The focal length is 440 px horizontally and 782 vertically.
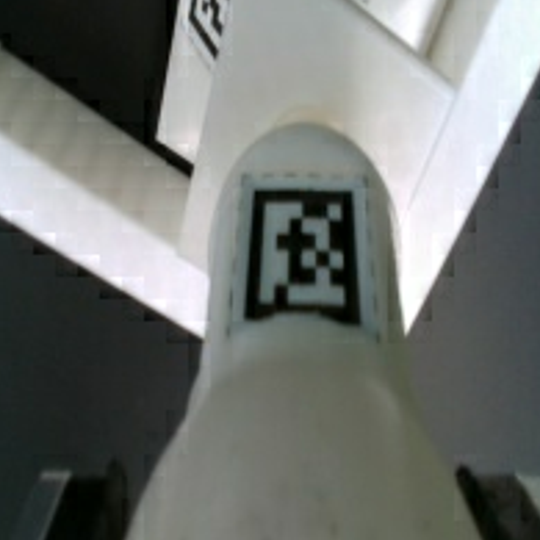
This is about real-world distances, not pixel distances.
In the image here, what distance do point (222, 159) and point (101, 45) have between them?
7.3 cm

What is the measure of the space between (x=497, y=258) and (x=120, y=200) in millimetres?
163

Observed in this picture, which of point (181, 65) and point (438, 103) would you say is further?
point (181, 65)

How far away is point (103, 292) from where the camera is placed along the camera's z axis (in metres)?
0.209

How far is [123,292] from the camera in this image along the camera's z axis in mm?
208

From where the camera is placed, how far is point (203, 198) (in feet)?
0.434

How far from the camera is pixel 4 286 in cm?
20.6

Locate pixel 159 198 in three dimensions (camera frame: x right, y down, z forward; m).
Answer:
(-0.042, -0.016, 0.166)

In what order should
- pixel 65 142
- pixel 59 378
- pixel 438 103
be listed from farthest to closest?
pixel 59 378
pixel 65 142
pixel 438 103

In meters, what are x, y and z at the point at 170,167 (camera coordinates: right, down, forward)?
(-0.041, -0.024, 0.177)

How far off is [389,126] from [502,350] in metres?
0.137

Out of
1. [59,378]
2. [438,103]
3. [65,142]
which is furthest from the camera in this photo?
[59,378]

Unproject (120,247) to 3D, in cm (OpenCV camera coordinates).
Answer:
(-5.5, -0.5, 16.0)

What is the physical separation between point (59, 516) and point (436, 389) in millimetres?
193

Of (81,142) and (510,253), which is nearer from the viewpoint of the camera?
(81,142)

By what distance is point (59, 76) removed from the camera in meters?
0.173

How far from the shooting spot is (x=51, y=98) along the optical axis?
162 mm

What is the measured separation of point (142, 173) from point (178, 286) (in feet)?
0.094

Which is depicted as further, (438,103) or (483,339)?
(483,339)

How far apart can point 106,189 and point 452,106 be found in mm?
120

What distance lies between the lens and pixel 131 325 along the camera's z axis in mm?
214

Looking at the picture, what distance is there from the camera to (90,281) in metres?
0.206

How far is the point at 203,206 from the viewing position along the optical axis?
0.133 meters
